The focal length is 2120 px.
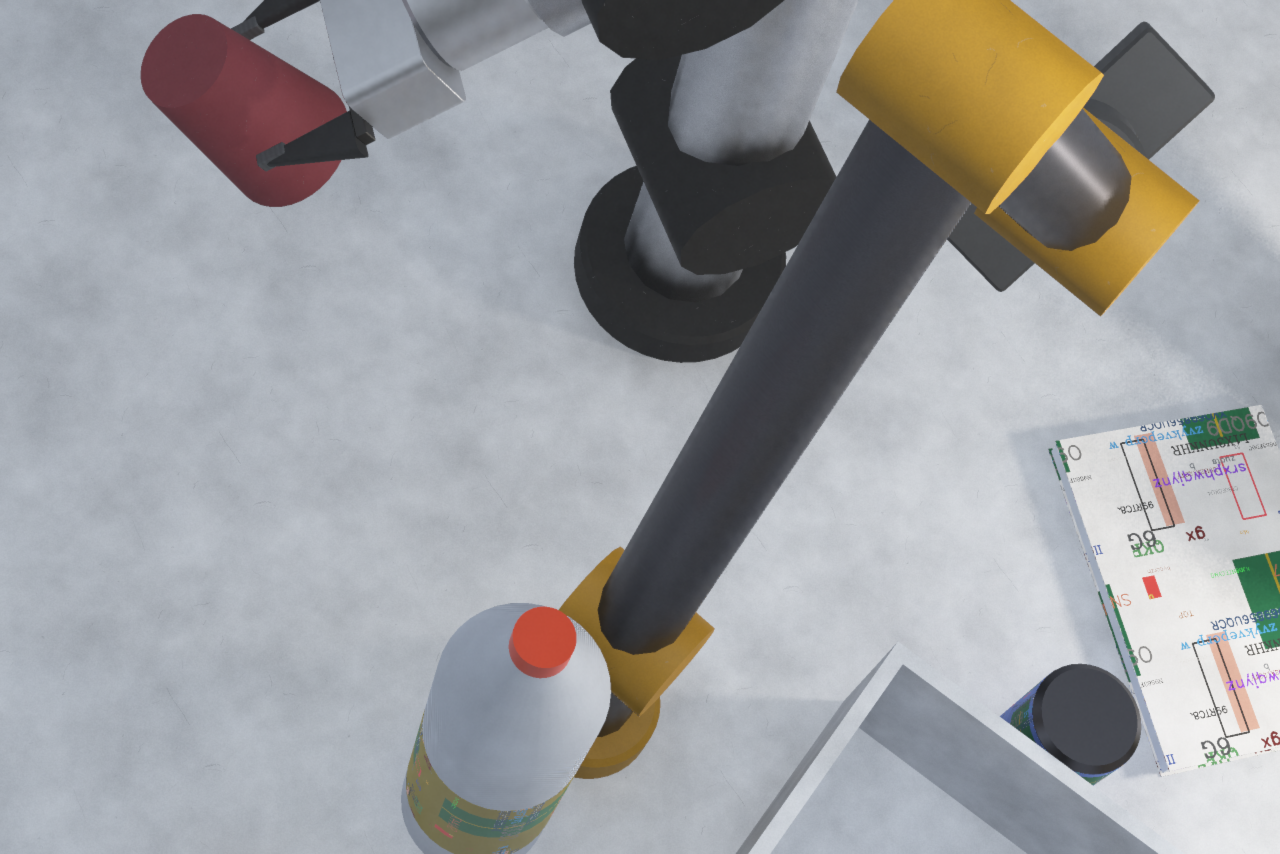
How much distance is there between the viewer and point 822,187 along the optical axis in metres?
1.249

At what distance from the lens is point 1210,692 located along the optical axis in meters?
1.360

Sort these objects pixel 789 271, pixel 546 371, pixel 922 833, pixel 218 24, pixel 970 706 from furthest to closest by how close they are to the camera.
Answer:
pixel 546 371 → pixel 922 833 → pixel 970 706 → pixel 218 24 → pixel 789 271

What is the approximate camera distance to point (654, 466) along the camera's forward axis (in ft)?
4.500

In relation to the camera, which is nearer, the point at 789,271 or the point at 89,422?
the point at 789,271

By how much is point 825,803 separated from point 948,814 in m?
0.078

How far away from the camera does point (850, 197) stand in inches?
30.95

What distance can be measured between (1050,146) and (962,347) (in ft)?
2.272

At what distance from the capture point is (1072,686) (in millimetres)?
1227

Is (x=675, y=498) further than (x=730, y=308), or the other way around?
(x=730, y=308)

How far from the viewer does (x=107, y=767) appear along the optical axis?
4.043 feet

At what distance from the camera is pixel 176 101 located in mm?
988

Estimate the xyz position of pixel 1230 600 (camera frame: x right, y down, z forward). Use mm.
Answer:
(387, 114, 1389)

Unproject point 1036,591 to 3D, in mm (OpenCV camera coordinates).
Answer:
(259, 107, 1383)

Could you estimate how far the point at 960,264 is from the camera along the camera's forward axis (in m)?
1.475

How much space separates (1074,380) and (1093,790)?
0.347 m

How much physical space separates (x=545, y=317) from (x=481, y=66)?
197mm
